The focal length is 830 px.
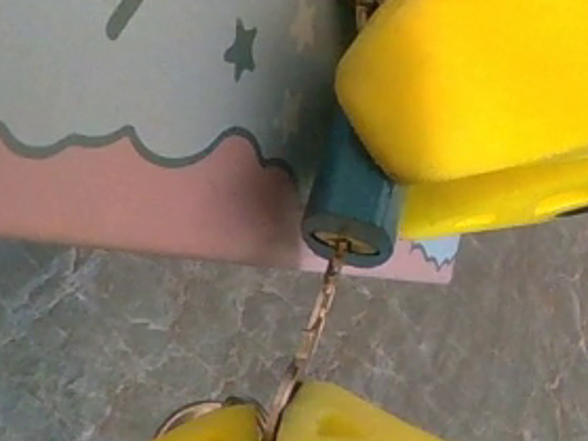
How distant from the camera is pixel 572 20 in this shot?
0.083 metres

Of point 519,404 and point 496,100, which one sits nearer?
point 496,100

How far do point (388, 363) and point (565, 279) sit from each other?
16.0 cm

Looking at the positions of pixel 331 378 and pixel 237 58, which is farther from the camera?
pixel 331 378

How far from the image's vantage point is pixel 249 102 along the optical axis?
8.9cm

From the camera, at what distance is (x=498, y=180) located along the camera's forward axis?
100 millimetres

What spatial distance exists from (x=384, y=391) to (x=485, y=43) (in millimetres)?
225

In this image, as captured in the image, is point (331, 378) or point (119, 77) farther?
point (331, 378)

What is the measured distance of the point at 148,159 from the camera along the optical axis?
0.076m

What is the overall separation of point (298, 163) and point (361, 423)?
0.031 m

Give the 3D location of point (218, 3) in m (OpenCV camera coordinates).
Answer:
(-0.007, -0.021, 0.080)

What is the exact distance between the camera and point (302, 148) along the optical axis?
0.101 meters

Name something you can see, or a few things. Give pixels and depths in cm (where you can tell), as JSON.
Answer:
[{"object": "thin brass key", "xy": [312, 323]}, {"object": "small bluish padlock", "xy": [348, 214], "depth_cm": 9.1}]

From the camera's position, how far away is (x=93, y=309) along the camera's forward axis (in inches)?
9.03

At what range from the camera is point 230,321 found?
0.859 feet

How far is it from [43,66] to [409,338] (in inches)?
10.60

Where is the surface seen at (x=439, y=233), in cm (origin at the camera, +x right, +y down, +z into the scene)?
(1.9, 0.1, 10.9)

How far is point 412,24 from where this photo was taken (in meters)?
0.085
